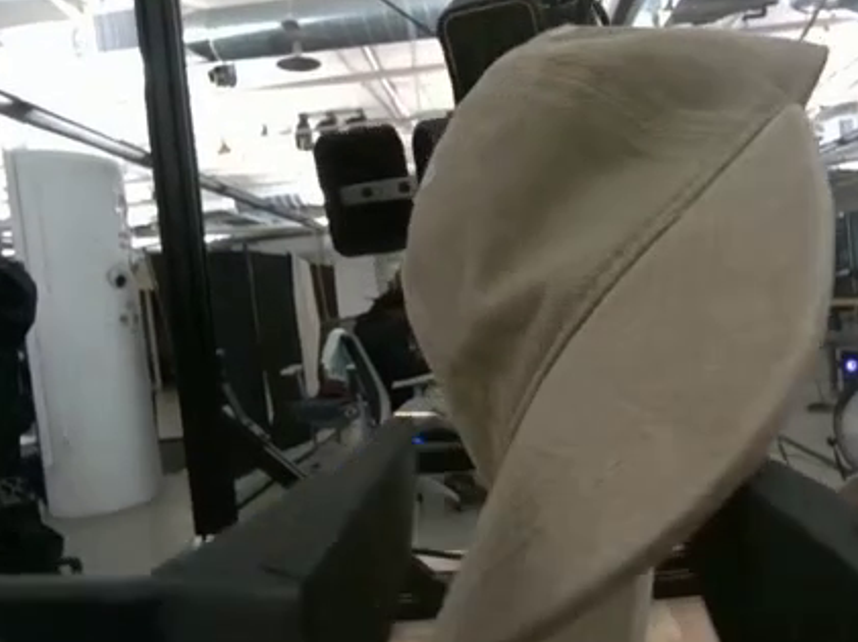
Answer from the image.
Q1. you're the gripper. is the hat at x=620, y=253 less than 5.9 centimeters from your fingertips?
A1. yep

